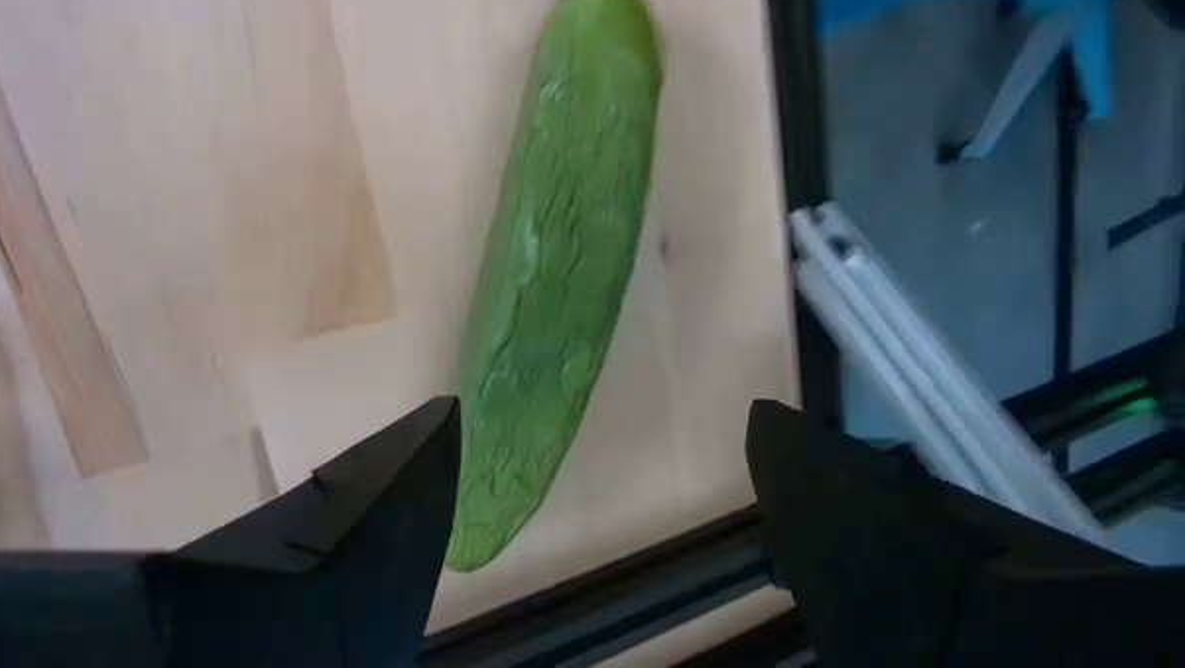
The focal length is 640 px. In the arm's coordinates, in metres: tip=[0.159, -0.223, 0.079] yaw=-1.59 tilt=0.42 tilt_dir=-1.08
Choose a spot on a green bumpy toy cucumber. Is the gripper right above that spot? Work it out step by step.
Green bumpy toy cucumber: at (552, 263)
Where the gripper would land: (506, 356)
Offset right in the image ≈ 0.013 m
Offset up in the image ≈ 0.025 m
Image right, in the arm's axes = (cos(yaw), sin(yaw)) = (cos(-1.59), sin(-1.59)) = (-0.019, -1.000)
Image up, in the arm's axes = (-sin(yaw), cos(yaw)) = (1.000, -0.019)
Move = offset right * image right + offset up * image up = 0.013 * (-0.019, -1.000) + 0.025 * (1.000, -0.019) = (0.025, -0.013) m
Target = tip + move = (0.159, -0.223) + (0.025, -0.013) = (0.184, -0.236) m
Distance to move = sqrt(0.025^2 + (-0.013)^2) = 0.028 m
Lined up (within 0.02 m)? 0.028 >= 0.02, so no
